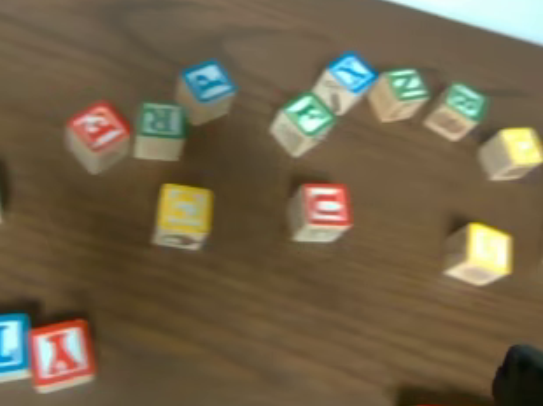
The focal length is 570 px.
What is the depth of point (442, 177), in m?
0.44
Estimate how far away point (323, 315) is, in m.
0.37
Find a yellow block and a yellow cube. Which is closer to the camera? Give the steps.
Yellow block: pixel (487, 240), depth ≈ 38.9 cm
Yellow cube: pixel (184, 212), depth ≈ 35.0 cm
Comparison: 35.0 < 38.9
Closer: yellow cube
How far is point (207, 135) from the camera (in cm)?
41.3
